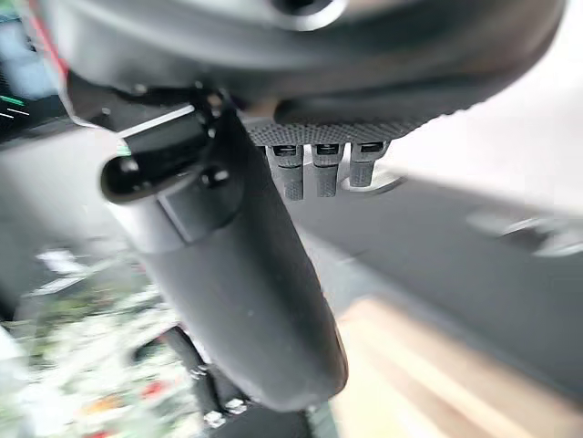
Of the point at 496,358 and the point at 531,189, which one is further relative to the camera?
the point at 531,189

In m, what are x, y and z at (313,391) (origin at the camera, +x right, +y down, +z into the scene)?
(0.008, 0.060, 0.100)

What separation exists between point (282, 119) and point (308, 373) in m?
0.08

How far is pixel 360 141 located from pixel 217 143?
4.8 cm

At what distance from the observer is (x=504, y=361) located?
36.7cm

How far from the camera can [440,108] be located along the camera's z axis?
62 mm

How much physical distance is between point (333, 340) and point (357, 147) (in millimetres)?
79

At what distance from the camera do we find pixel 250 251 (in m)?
0.07

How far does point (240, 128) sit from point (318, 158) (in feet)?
0.26

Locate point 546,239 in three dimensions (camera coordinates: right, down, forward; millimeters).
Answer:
(483, 27, 519)

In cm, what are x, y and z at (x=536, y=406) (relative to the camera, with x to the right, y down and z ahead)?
(29.4, 21.6, 32.1)

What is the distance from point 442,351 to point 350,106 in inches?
17.93

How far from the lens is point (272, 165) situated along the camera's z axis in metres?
0.14

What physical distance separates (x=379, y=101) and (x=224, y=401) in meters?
0.29

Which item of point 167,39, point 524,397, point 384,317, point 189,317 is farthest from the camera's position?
point 384,317

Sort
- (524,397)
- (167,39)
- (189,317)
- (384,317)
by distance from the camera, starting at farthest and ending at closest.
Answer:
(384,317)
(524,397)
(189,317)
(167,39)

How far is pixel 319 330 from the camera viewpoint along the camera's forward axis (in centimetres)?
9.4

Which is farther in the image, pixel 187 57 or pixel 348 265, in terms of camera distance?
pixel 348 265

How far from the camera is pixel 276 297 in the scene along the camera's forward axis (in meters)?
0.08

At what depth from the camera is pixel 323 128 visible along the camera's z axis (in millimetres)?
75

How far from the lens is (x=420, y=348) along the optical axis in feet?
1.38

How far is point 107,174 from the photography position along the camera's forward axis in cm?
5.7

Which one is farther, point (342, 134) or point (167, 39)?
point (342, 134)
